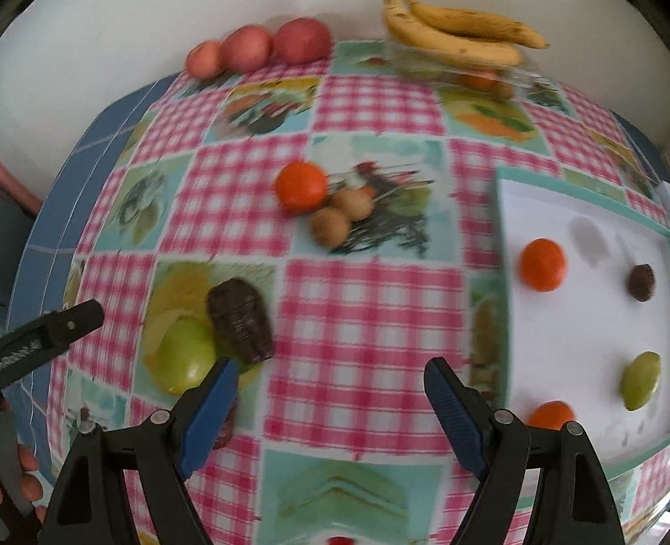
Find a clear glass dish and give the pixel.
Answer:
(488, 74)

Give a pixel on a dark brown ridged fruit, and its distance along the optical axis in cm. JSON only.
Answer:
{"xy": [240, 320], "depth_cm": 15.3}

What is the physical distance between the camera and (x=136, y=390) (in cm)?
16.5

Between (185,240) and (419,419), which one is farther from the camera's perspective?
(185,240)

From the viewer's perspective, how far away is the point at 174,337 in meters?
0.146

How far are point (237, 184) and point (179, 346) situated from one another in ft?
0.472

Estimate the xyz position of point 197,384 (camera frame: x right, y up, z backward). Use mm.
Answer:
(-82, -66, -142)

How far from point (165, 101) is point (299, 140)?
290 mm

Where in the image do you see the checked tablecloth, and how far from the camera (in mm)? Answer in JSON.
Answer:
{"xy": [367, 320], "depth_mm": 170}

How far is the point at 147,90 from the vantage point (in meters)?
0.364

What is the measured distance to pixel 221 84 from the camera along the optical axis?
301 mm

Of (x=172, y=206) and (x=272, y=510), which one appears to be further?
(x=172, y=206)

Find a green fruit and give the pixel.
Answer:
(642, 381)

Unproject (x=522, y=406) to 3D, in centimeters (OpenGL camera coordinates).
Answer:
(12.3, -8.4, -13.4)

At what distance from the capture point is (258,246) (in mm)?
198

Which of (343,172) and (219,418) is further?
(343,172)

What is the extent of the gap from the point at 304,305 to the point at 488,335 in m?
0.124

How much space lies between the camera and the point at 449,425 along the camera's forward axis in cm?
8.1

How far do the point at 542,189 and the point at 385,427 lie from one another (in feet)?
0.703

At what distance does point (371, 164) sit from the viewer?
0.212 metres

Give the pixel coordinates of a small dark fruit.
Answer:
[642, 282]

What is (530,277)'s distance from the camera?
147mm
